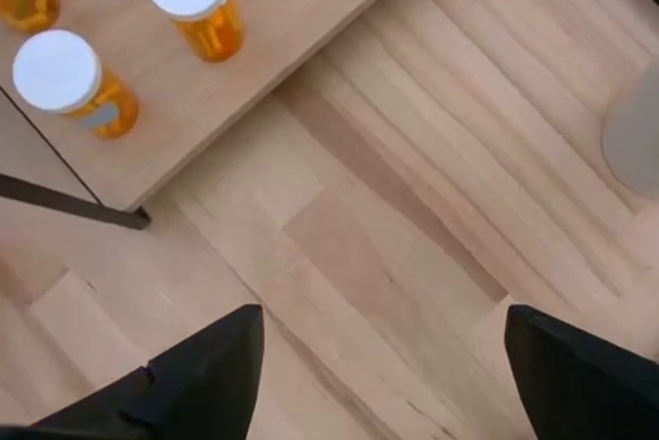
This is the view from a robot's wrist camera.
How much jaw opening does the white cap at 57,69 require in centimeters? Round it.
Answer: 5 centimetres
